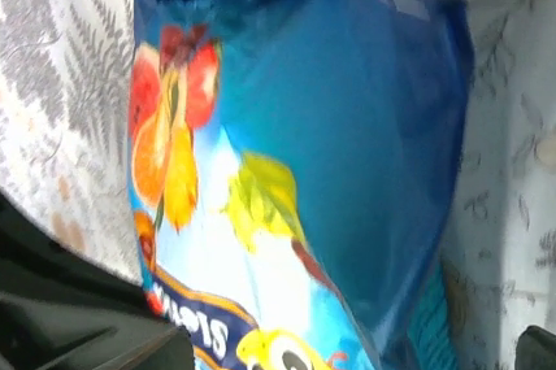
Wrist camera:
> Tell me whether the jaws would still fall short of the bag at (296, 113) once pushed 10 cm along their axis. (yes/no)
No.
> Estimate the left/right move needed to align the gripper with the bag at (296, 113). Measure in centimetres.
Left: 1.5 cm.
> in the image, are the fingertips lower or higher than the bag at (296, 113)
Lower.
